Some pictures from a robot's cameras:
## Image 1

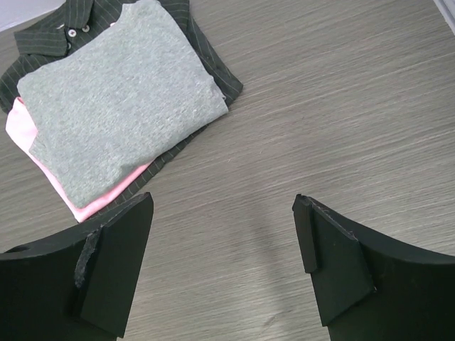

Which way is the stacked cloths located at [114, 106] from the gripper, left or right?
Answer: Going by the photo, left.
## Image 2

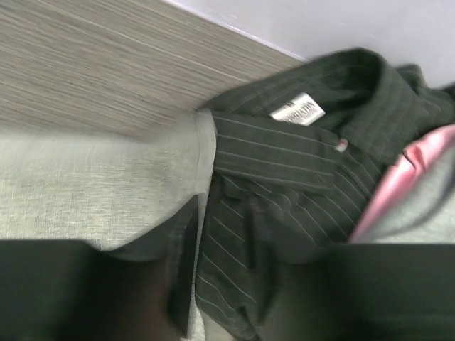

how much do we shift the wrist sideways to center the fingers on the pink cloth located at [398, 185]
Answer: Just about 13.9 cm to the right.
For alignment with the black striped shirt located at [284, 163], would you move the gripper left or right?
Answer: Right for the black striped shirt located at [284, 163].
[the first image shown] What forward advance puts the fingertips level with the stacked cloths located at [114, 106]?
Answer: 19.5 cm from the fingertips.
